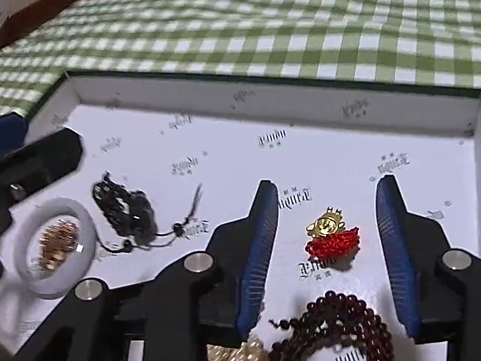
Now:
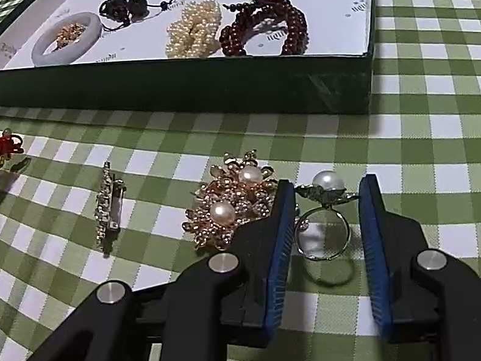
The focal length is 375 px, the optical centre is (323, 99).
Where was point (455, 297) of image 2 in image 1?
on the gripper
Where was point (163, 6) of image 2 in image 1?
[178, 228]
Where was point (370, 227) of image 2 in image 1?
on the gripper
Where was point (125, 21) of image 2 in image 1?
[127, 240]
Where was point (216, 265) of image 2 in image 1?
on the gripper
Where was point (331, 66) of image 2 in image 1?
out of view
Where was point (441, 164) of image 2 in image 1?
out of view
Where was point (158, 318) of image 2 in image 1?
on the gripper
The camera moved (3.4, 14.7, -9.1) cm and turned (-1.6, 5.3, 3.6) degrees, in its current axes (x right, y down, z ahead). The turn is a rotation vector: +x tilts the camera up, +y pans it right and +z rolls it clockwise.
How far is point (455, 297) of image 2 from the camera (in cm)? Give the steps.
In image 1: it moves with the camera, so can't triangulate
Depth ≈ 6.4 cm
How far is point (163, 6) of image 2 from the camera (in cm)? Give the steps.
In image 1: (178, 228)
Lens distortion: too large to triangulate
Depth ≈ 27.4 cm
